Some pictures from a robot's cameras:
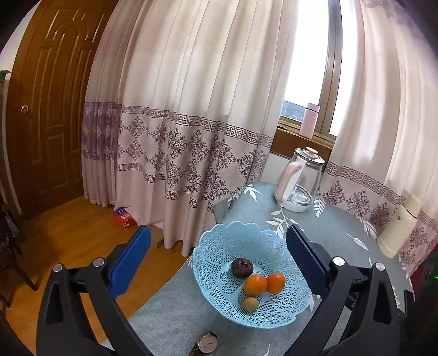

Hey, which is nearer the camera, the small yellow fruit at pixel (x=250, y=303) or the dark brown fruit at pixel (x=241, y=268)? The small yellow fruit is nearer.
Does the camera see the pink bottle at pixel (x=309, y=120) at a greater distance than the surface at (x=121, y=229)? no
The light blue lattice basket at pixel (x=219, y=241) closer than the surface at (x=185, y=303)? no
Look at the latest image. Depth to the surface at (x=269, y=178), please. The camera is 790 mm from the surface at (x=269, y=178).
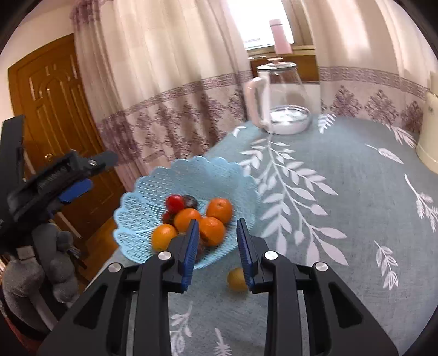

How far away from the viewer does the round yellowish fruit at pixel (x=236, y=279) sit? The round yellowish fruit at pixel (x=236, y=279) sits about 154 mm away.
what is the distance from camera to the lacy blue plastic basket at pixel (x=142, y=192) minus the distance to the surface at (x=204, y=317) 141 mm farther.
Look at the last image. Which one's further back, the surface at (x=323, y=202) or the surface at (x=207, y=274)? It would be the surface at (x=323, y=202).
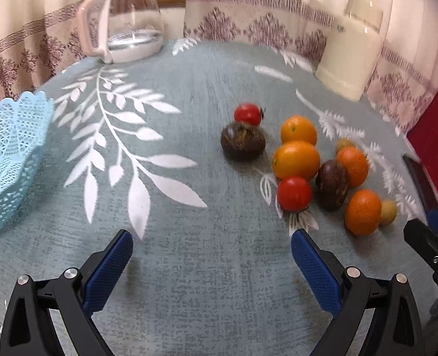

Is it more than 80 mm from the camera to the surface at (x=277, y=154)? yes
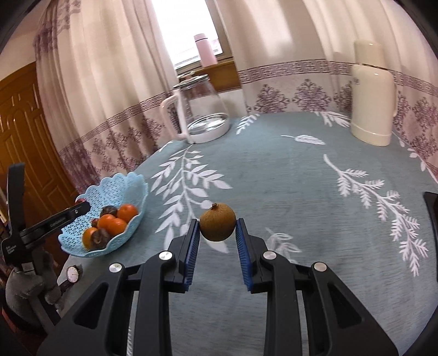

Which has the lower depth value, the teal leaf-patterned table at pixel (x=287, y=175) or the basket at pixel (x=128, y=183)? It looks like the teal leaf-patterned table is nearer.
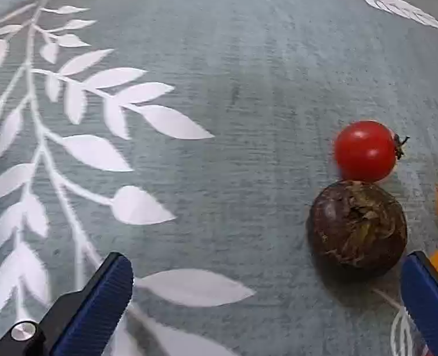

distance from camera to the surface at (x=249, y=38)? Looks like 226 mm.
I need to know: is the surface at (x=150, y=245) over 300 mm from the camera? no
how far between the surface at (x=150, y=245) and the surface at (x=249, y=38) They're about 153 mm apart.
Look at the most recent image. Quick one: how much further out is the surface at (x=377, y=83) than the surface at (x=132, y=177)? That's about 34 mm.
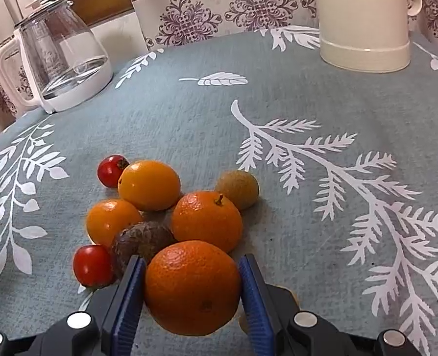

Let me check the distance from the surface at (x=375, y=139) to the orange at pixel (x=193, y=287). roughly 192 mm
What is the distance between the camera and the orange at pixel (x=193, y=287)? Depth: 99 mm.
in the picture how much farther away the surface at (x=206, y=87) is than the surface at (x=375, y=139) By about 142 mm.
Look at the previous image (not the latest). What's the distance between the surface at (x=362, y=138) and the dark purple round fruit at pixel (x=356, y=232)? Around 47 mm, point to point.
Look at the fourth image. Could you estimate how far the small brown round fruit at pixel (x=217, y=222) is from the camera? Close to 113 mm.
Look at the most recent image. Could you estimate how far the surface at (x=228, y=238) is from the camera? Maybe 162 mm.
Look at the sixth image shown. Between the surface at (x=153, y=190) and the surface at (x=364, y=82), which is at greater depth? The surface at (x=364, y=82) lies farther out.
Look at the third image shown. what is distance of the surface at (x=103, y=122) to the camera The depth is 191 mm.
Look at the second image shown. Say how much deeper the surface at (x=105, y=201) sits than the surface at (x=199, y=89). 840 mm.
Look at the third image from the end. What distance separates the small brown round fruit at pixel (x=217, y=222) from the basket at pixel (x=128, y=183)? It comes to 296 mm.
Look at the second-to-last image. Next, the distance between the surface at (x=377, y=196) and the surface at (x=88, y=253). Best guess: 120 mm.
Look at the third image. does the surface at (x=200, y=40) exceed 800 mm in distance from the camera no
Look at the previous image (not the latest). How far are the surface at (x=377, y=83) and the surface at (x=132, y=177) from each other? 153 mm
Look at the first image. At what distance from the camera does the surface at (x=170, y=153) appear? Roughly 823 mm from the viewpoint.
